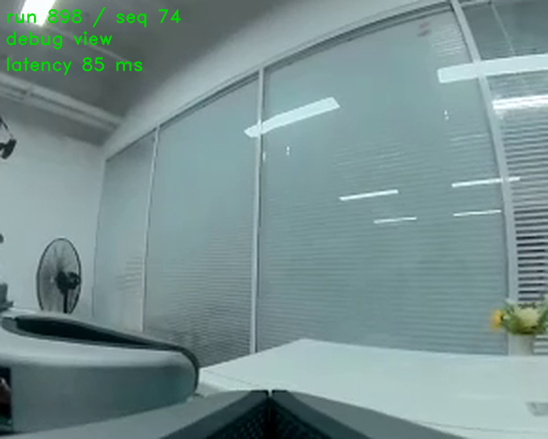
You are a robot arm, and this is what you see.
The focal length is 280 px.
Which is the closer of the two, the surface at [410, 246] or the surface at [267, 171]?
The surface at [410, 246]
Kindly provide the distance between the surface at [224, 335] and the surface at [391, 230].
102 cm
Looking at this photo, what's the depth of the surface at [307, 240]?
128 cm
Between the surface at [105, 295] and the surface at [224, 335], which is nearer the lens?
The surface at [224, 335]
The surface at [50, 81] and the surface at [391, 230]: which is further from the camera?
The surface at [50, 81]
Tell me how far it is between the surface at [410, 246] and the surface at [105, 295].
262 cm
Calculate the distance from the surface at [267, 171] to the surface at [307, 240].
45 cm
